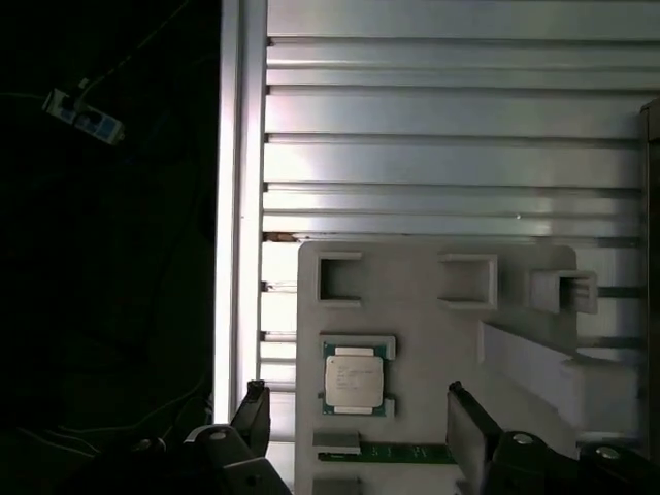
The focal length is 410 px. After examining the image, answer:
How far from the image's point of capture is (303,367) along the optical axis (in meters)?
0.316

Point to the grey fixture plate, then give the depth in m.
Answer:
(433,340), 0.313 m

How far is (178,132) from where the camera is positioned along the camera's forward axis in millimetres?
1129

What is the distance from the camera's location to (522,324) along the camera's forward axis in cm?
31.3

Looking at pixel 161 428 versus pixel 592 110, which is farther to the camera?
pixel 161 428

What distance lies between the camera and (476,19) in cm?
32.3

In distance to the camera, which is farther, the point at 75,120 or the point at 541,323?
the point at 75,120

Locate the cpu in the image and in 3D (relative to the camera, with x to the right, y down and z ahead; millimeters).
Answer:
(356, 380), at (21, 92, 301)

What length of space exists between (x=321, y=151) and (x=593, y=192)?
218 mm

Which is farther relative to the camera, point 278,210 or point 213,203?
point 213,203

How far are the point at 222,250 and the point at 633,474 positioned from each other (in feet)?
0.935

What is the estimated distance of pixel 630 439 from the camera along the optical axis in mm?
314

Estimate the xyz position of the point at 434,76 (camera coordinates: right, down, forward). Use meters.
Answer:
(0.085, -0.142, 0.324)

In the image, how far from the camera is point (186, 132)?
112.9cm

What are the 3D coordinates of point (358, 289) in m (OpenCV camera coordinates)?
(0.023, 0.026, 0.316)

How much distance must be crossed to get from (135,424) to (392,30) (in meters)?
1.204

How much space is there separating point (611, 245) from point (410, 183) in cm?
16.5

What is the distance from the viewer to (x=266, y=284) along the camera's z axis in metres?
0.328

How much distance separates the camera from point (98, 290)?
3.719ft
